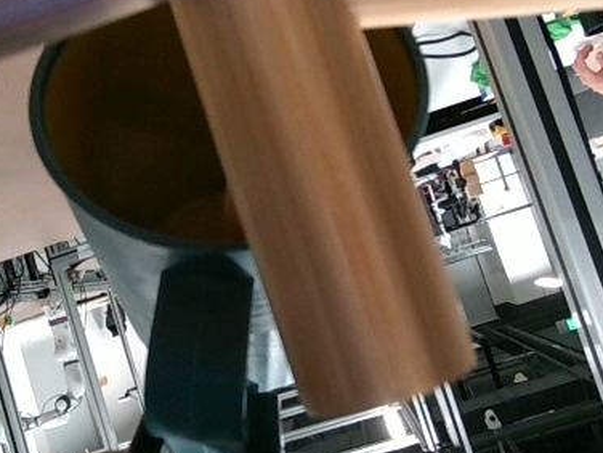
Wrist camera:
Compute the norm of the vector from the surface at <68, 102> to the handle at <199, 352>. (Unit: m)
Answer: around 0.068m
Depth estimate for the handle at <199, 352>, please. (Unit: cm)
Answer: around 11.1cm
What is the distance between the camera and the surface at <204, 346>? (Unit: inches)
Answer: around 4.4in
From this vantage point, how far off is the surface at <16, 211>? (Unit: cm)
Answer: around 118.1cm
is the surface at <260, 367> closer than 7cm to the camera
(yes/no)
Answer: no
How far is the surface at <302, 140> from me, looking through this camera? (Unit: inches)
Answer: around 3.1in
